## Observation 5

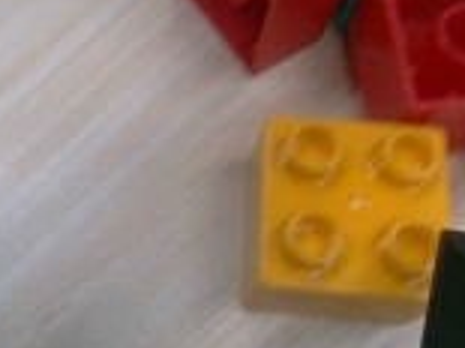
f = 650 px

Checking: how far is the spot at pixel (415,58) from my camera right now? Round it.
~13 cm
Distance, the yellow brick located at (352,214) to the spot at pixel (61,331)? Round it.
~6 cm
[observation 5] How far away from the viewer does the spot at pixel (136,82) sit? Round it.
~14 cm
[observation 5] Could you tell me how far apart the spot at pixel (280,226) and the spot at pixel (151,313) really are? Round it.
~3 cm
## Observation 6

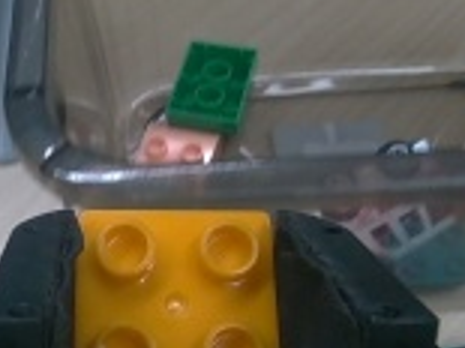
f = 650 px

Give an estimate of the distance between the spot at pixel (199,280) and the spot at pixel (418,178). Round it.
~7 cm
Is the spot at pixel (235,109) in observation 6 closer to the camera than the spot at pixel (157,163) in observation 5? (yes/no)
no
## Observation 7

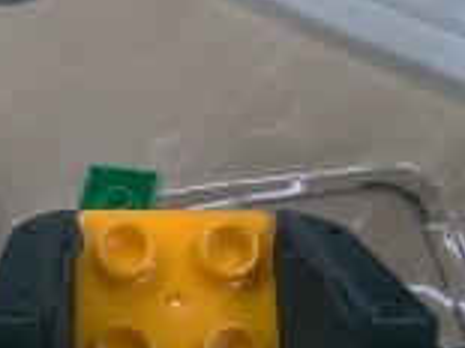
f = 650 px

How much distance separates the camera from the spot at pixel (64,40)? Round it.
~23 cm
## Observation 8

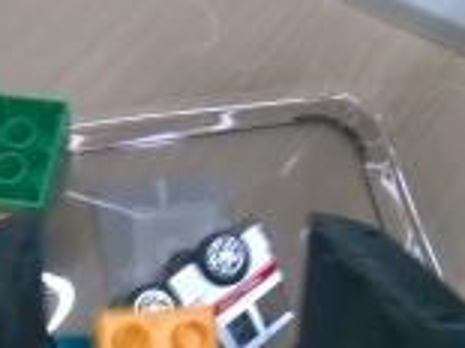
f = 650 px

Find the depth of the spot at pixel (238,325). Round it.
~20 cm
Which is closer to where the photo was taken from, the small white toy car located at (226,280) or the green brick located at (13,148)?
the small white toy car
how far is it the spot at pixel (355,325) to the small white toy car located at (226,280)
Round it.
~12 cm
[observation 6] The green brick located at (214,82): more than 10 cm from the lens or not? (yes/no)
yes
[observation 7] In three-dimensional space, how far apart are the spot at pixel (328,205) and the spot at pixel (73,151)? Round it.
~12 cm
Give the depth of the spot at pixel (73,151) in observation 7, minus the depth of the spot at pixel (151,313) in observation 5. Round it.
16 cm
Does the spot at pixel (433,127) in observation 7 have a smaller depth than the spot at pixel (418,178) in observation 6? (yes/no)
no
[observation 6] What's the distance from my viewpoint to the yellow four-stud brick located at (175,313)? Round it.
~10 cm
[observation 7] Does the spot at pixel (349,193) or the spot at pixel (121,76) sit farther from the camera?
the spot at pixel (349,193)
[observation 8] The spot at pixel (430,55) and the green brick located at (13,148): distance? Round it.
~19 cm
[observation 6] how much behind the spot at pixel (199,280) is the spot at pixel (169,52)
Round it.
~24 cm
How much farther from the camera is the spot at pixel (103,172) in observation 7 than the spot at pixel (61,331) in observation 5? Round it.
17 cm
